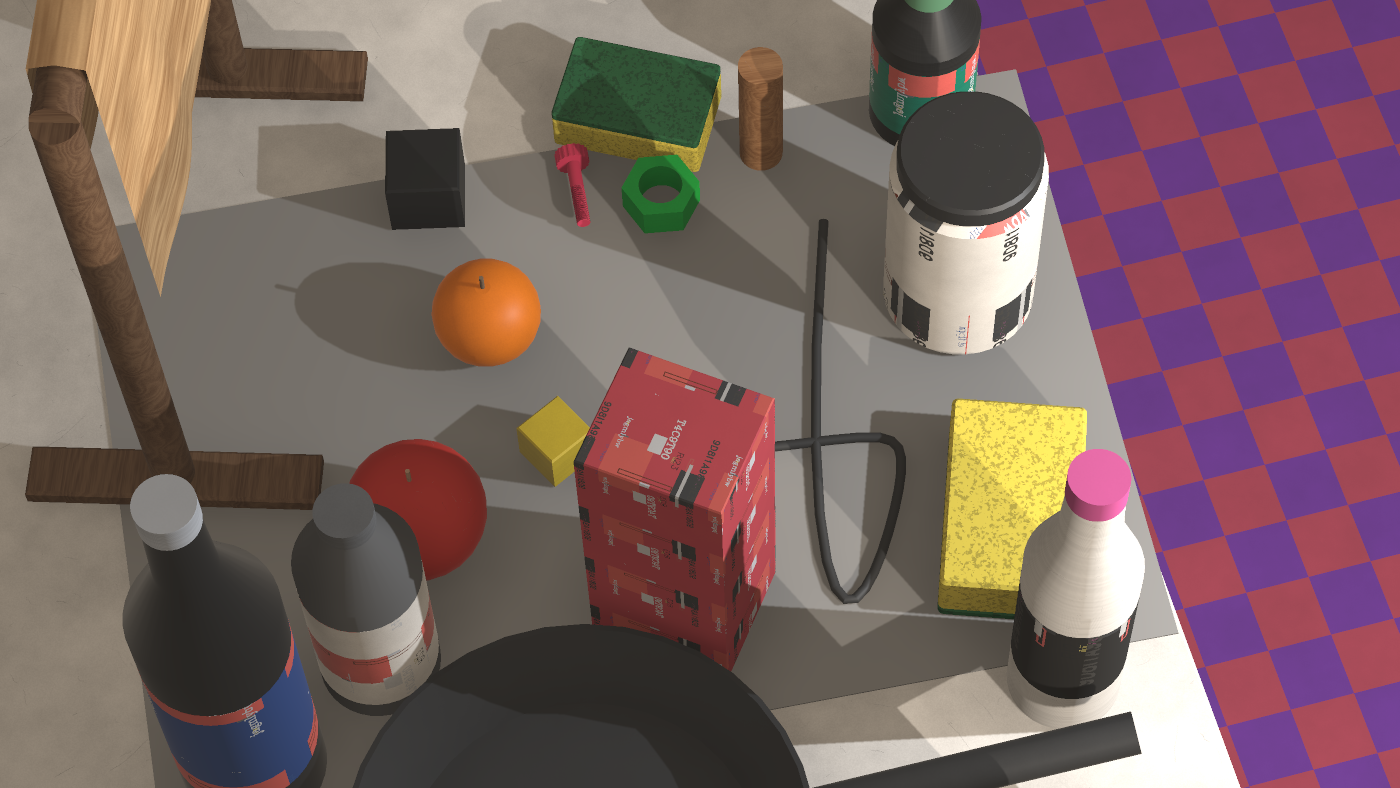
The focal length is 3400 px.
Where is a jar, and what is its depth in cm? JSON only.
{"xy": [964, 222], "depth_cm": 177.2}
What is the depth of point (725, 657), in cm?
177.6
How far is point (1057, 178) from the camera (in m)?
2.750
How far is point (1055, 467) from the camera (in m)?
1.816
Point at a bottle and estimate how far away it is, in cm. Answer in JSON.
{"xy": [365, 601], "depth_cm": 168.5}
